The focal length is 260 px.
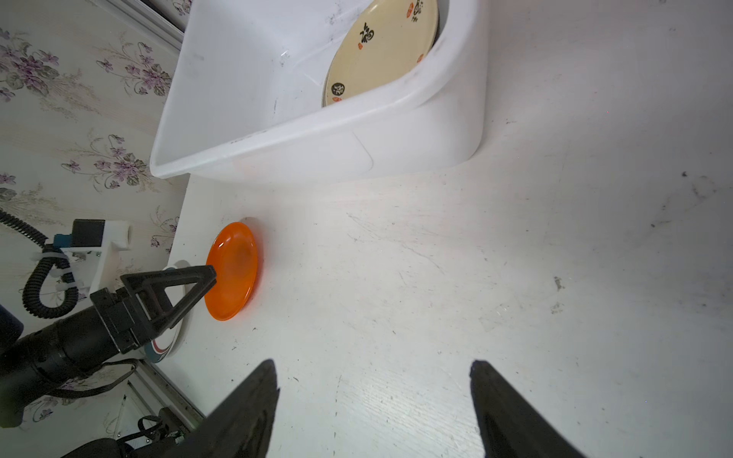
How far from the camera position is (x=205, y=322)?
0.47m

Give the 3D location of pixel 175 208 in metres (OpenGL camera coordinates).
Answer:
(-0.509, 0.046, -0.675)

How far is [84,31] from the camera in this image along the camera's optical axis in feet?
1.76

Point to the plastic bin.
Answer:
(316, 150)

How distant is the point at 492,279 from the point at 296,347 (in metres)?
0.25

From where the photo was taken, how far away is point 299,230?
373mm

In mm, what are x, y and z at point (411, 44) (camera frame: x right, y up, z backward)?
(43, 173, -260)

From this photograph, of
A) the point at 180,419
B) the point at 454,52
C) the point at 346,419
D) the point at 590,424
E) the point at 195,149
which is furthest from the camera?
the point at 180,419

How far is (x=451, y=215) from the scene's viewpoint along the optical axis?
0.842 ft

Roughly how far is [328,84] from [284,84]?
0.20m

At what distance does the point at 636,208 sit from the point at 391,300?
20.9cm

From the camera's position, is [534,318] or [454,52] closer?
[454,52]

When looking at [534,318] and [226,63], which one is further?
[226,63]

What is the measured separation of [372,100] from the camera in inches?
5.64

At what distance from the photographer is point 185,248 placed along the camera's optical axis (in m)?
0.57

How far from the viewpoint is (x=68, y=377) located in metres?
0.26

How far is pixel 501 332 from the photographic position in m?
0.21

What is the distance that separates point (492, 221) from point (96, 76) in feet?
2.69
